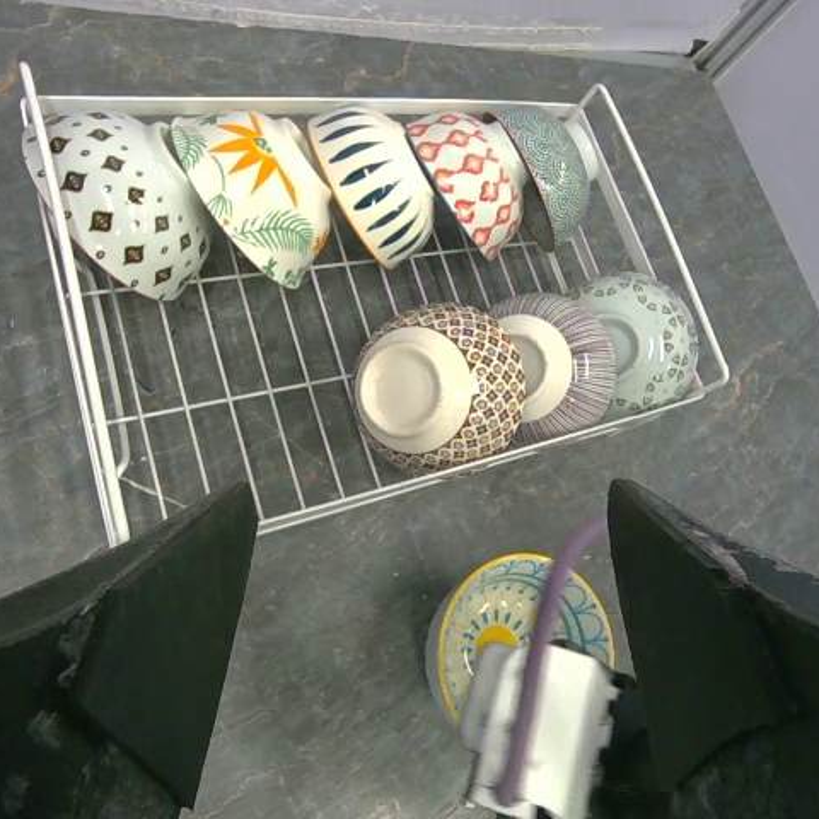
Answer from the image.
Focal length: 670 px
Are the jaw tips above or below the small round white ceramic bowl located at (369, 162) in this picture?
Below.
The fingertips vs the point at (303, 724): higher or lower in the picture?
Higher.
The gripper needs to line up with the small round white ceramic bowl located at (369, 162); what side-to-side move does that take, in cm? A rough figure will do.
Left: 4 cm.
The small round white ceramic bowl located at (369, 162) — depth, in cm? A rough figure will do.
41 cm.
